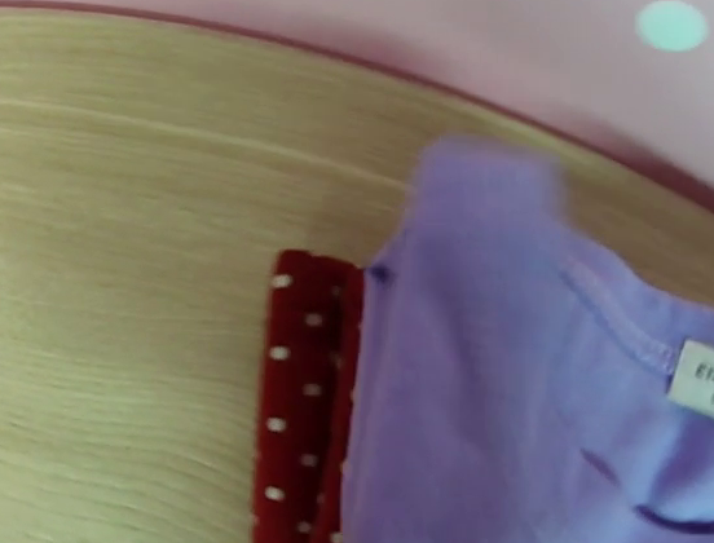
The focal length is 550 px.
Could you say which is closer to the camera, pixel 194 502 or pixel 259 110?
pixel 194 502

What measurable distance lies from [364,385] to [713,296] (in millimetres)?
161

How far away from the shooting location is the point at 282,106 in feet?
0.573

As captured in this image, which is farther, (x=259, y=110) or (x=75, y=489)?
(x=259, y=110)

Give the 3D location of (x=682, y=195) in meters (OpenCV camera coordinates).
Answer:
(0.139, -0.036, 0.201)

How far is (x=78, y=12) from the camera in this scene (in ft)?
0.567

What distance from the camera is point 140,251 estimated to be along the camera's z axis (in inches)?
6.10

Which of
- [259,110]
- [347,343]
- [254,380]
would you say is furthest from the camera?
[259,110]

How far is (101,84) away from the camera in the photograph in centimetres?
16.6

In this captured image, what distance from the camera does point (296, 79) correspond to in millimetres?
178

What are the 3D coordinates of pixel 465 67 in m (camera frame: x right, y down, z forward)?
(0.038, -0.074, 0.183)

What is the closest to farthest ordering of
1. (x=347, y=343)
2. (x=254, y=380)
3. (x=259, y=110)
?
(x=347, y=343) → (x=254, y=380) → (x=259, y=110)

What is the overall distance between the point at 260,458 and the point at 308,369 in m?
0.025

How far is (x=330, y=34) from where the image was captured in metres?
0.182

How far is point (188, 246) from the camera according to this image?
158 mm

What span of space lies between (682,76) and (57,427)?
229mm

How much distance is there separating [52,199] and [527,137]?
167 millimetres

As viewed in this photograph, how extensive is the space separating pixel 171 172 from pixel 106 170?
0.074 feet

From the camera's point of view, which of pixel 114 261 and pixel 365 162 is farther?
pixel 365 162

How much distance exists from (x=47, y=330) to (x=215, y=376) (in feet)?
0.184

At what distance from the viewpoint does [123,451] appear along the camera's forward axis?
5.50 inches

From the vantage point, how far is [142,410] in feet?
0.472

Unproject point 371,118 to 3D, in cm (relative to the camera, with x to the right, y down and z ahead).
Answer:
(0.5, -5.2, 17.9)
